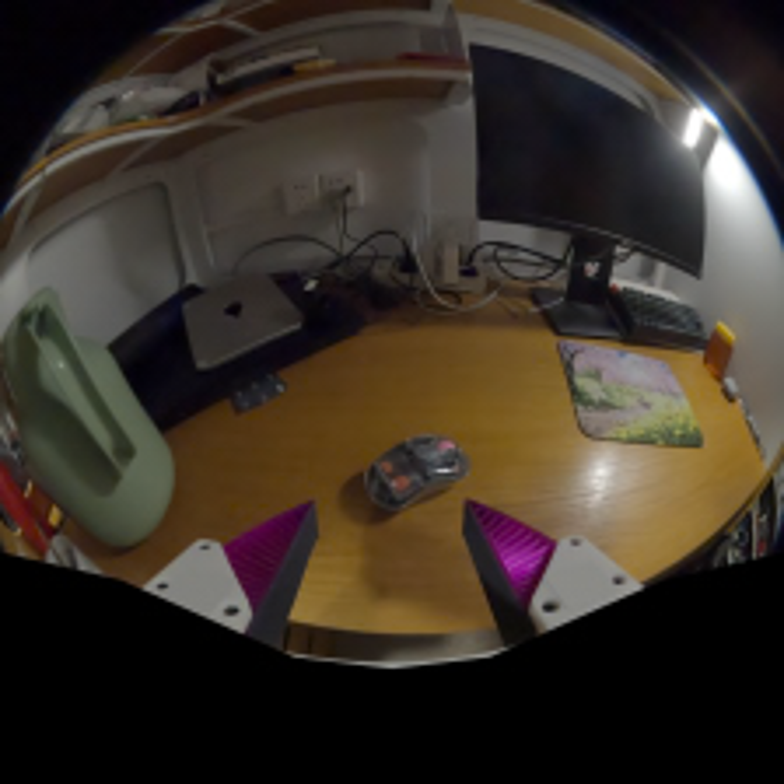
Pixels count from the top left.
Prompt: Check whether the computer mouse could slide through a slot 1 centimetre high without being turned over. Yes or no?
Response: no

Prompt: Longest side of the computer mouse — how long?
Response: ~9.0 centimetres

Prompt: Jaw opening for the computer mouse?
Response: ~5.4 centimetres

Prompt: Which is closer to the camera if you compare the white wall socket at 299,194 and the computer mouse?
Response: the computer mouse

